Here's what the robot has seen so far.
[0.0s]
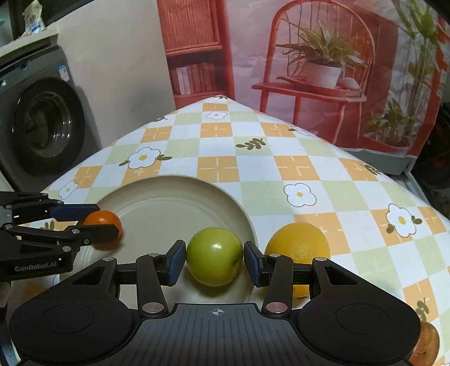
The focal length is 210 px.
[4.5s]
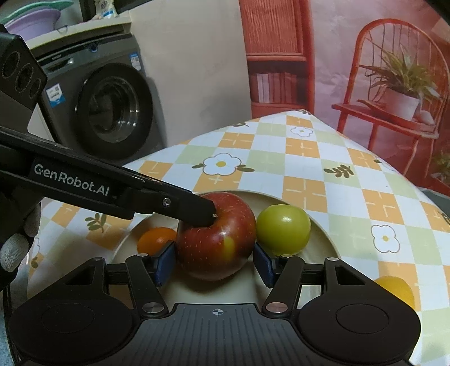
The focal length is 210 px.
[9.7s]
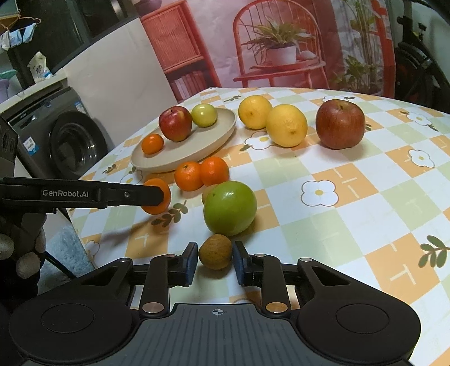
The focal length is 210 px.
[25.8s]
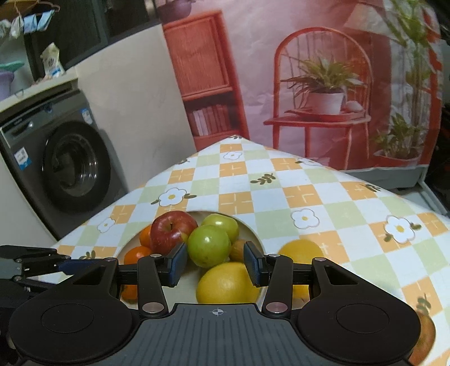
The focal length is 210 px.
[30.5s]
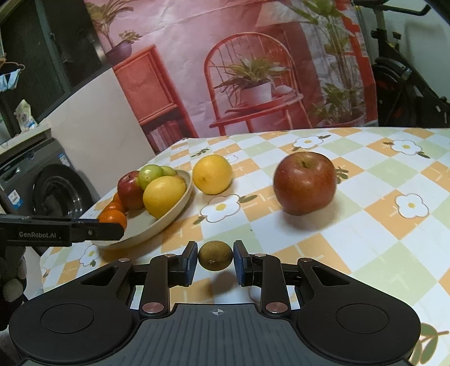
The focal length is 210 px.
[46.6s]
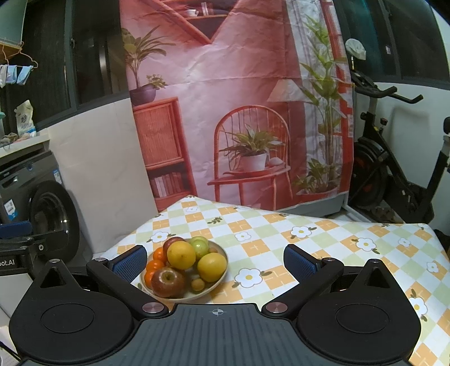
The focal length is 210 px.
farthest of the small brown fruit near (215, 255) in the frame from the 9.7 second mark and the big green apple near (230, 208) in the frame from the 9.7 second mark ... big green apple
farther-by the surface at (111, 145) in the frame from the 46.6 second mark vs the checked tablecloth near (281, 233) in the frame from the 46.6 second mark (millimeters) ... 617
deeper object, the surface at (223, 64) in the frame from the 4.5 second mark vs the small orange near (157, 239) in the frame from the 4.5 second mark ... surface at (223, 64) in the frame from the 4.5 second mark
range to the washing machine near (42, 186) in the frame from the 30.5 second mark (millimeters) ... 837
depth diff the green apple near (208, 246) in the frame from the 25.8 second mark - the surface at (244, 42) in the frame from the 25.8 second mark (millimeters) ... -350
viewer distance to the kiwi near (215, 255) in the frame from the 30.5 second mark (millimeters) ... 130
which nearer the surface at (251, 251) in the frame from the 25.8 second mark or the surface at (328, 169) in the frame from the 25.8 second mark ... surface at (251, 251) in the frame from the 25.8 second mark
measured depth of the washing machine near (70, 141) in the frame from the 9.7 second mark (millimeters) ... 1055
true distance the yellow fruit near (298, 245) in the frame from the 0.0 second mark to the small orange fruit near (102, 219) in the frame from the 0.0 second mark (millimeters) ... 179
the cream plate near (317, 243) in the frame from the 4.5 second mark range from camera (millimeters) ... 161
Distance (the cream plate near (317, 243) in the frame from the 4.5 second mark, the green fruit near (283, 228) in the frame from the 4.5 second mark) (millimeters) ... 41
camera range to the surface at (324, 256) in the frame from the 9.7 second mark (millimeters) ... 144
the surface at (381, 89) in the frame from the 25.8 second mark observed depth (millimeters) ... 551
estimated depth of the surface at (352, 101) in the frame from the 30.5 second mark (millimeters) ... 848
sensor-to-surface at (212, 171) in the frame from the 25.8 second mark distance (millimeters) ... 439
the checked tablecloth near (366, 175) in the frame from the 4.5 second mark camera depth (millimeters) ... 248
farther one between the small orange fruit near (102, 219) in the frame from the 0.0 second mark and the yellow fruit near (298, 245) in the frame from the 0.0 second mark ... small orange fruit
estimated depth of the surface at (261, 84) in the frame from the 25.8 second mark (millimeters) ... 636
